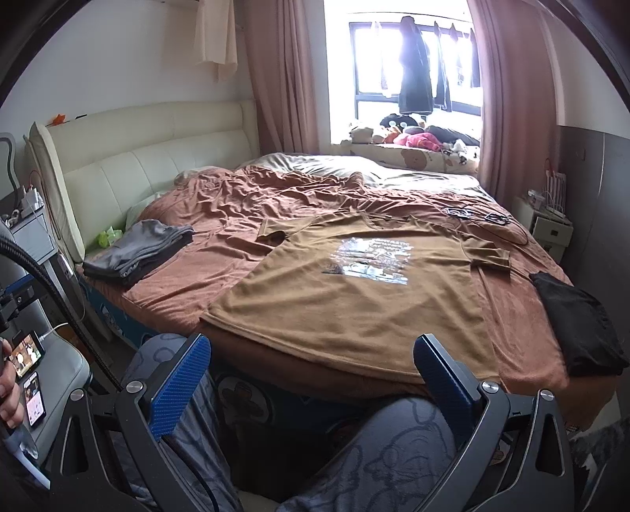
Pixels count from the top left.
Operator: Depth estimate for the point at x=312, y=86, please.
Robot: about 1.49m
Operator: How much further from the camera does the point at x=465, y=153 appear to be than the point at x=490, y=151?
Robot: about 0.26m
Operator: How far from the camera would you say the point at x=353, y=140 is?
Robot: about 1.67m
Operator: Relative to the camera, is the point at x=255, y=143 nearer than the point at x=200, y=122? (yes/no)
Robot: no
Operator: Compute the depth of the point at x=292, y=67 in camera coordinates.
Robot: about 1.38m
Operator: Please give distance of the point at x=292, y=67 from the point at x=353, y=140.
Robot: about 0.75m
